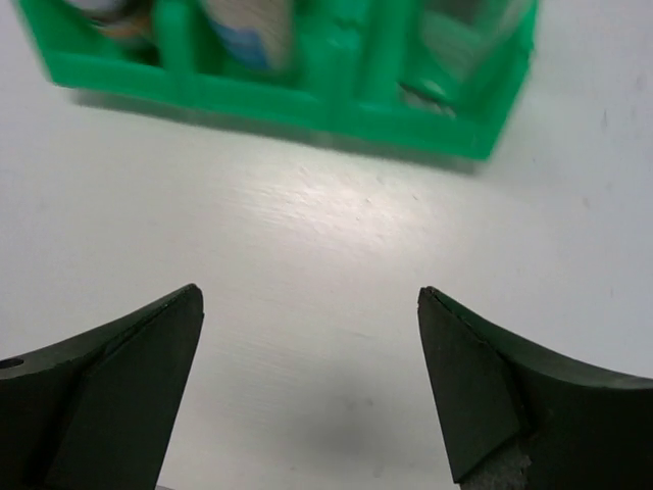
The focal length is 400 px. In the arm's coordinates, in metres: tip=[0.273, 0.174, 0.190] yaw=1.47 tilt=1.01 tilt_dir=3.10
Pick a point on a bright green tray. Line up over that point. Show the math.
Bright green tray: pixel (343, 91)
Going straight down, the gripper lands at: (339, 298)
Gap right in the picture ≈ 0.007 m
Gap up in the picture ≈ 0.144 m
Picture right, in the arm's axes = (cos(yaw), sin(yaw)) = (cos(1.47), sin(1.47)) = (0.101, 0.995)
Picture up, in the arm's axes = (-sin(yaw), cos(yaw)) = (-0.995, 0.101)
Move = gap right * picture right + gap up * picture up = 0.007 * (0.101, 0.995) + 0.144 * (-0.995, 0.101) = (-0.143, 0.022) m
Goal = tip + move = (0.273, 0.174) + (-0.143, 0.022) = (0.130, 0.196) m
Distance to move = sqrt((-0.143)^2 + 0.022^2) = 0.145 m
Lined up to begin with (within 0.02 m)? 0.145 >= 0.02, so no
